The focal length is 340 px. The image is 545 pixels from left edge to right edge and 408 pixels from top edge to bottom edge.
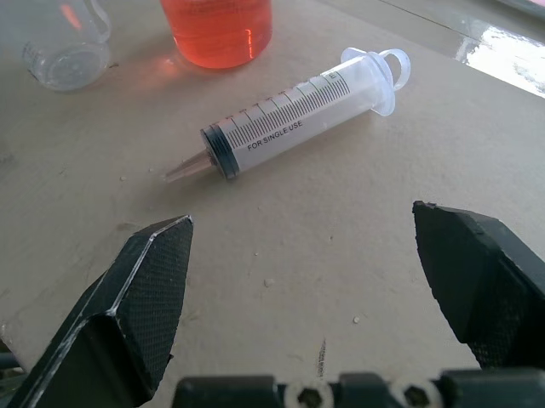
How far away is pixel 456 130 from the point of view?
22.6 cm

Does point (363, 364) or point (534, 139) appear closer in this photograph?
point (363, 364)

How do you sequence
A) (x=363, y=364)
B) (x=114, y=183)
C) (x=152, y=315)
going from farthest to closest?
(x=114, y=183) > (x=363, y=364) > (x=152, y=315)

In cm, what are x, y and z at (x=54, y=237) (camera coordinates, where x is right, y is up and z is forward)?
(-13.1, -2.0, 20.4)

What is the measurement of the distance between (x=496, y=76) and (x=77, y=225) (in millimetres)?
318

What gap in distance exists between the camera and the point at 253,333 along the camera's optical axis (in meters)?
0.170

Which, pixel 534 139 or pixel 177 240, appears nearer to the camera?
pixel 177 240

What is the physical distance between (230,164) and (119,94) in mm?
130

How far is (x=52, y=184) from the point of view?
0.730 ft

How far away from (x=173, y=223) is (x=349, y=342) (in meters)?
0.118

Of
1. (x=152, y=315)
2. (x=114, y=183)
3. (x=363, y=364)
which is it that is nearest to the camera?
(x=152, y=315)

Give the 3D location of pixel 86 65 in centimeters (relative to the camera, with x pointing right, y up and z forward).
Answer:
(-14.0, 10.8, 25.6)

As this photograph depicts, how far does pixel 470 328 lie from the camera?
0.236ft

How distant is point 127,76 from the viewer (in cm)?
27.0

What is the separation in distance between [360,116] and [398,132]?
28mm

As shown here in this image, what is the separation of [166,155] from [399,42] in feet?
0.686

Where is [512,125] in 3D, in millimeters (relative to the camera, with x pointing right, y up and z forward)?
(168, 55, 228)

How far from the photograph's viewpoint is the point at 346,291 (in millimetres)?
177

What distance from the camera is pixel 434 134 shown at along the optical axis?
22.4 cm

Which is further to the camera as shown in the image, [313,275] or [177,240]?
[313,275]

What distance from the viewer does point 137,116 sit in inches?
9.76

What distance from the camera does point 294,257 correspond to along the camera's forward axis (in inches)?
7.41
